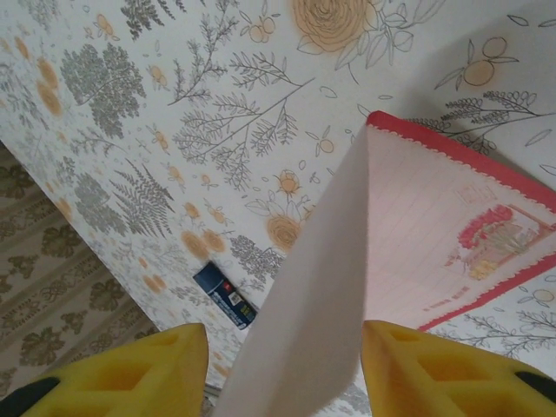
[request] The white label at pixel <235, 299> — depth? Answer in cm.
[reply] Around 38.3 cm.
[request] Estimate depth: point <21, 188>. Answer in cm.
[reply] Depth: 64.3 cm.
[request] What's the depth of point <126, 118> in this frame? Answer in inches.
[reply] Depth: 12.6 in.
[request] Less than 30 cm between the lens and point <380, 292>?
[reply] Yes.
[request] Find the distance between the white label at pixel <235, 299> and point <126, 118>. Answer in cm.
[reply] Roughly 22.0 cm.
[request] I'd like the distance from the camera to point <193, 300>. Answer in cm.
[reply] Somewhere near 48.7 cm.
